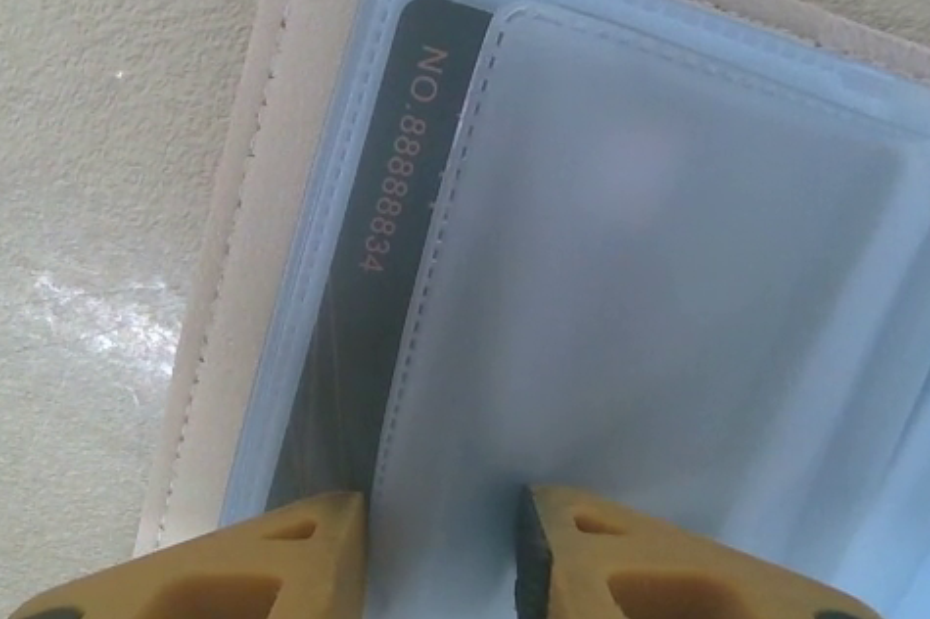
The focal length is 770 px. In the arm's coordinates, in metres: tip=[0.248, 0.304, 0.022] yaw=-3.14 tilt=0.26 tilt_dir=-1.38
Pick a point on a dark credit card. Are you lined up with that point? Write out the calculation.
Dark credit card: pixel (349, 310)
Where the gripper would land: (449, 505)
Offset right in the picture ≈ -0.012 m
Offset up in the picture ≈ 0.026 m
Picture right, in the arm's axes = (cos(yaw), sin(yaw)) = (cos(-3.14), sin(-3.14)) = (-1.000, -0.002)
Picture up, in the arm's axes = (-sin(yaw), cos(yaw)) = (0.002, -1.000)
Move = offset right × picture right + offset up × picture up = -0.012 × (-1.000, -0.002) + 0.026 × (0.002, -1.000) = (0.012, -0.026) m
New position = tip + move = (0.248, 0.304) + (0.012, -0.026) = (0.260, 0.278) m
Distance to move = √(0.012² + (-0.026)²) = 0.029 m
Lined up (within 0.02 m)? 0.029 ≥ 0.02, so no
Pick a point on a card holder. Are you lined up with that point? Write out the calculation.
Card holder: pixel (241, 232)
Where the gripper would land: (449, 505)
Offset right in the picture ≈ -0.026 m
Offset up in the picture ≈ 0.035 m
Picture right, in the arm's axes = (cos(yaw), sin(yaw)) = (cos(-3.14), sin(-3.14)) = (-1.000, -0.002)
Picture up, in the arm's axes = (-sin(yaw), cos(yaw)) = (0.002, -1.000)
Move = offset right × picture right + offset up × picture up = -0.026 × (-1.000, -0.002) + 0.035 × (0.002, -1.000) = (0.026, -0.035) m
New position = tip + move = (0.248, 0.304) + (0.026, -0.035) = (0.274, 0.269) m
Distance to move = √(0.026² + (-0.035)²) = 0.044 m
Lined up (within 0.02 m)? 0.044 ≥ 0.02, so no
